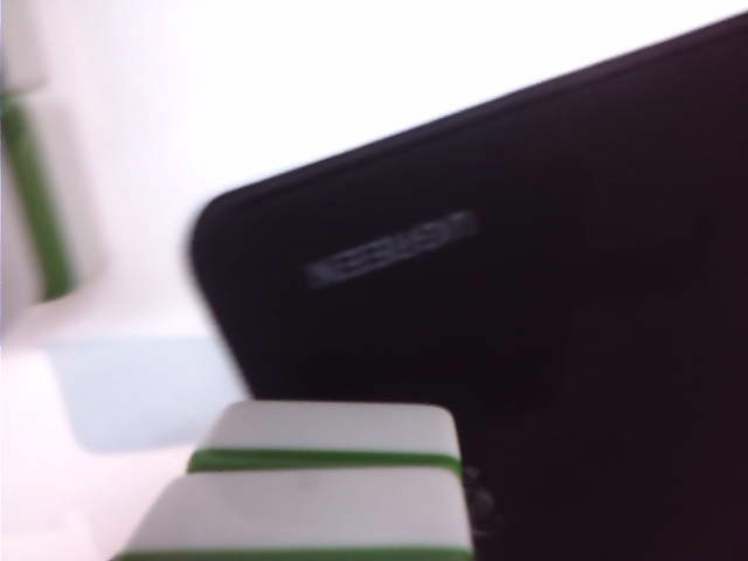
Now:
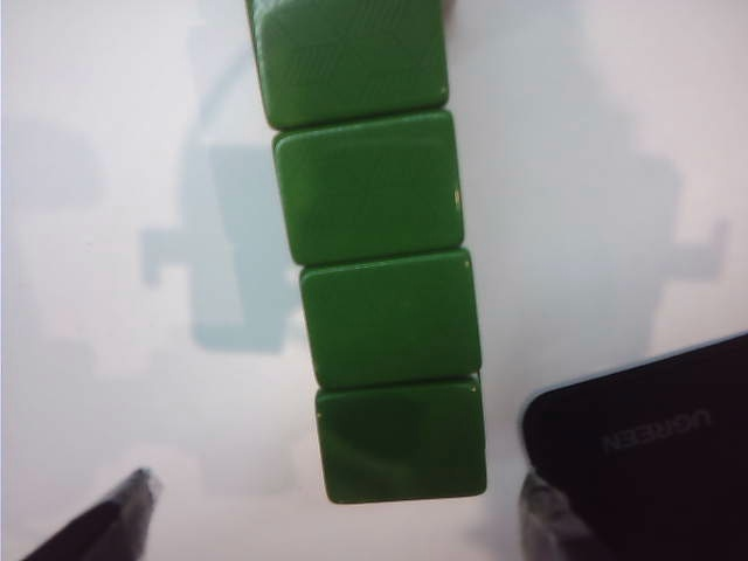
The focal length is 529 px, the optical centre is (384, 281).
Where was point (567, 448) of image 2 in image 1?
[257, 288]
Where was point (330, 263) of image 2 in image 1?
out of view
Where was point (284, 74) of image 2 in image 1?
out of view
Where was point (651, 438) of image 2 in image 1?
[383, 264]
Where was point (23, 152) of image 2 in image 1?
out of view
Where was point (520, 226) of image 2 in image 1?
out of view
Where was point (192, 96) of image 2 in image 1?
out of view
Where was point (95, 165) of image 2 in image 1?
out of view
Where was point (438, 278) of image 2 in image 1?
out of view
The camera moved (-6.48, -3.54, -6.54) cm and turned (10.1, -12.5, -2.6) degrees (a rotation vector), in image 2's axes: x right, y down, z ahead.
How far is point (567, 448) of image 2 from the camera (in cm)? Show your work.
Match in image 1: (257, 288)
Lens distortion: small
Without the rotation = (257, 288) rotated by (-10.1, 12.5, 2.6) degrees = (372, 378)
Parallax in x = 372 - 567 = -195 px
Pixels from centre = 372 - 384 = -12 px
Depth = (focal length × move right - pixels from centre × move ahead) / parallax = (529 × (-6.48) - (-12) × (-6.54)) / (-195) = (-3427.92 - 78.48) / (-195) = -3506.4 / (-195) = 18.0 cm
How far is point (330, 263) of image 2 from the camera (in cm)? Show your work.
Match in image 1: out of view, so can't triangulate
Depth ≈ 13.2 cm
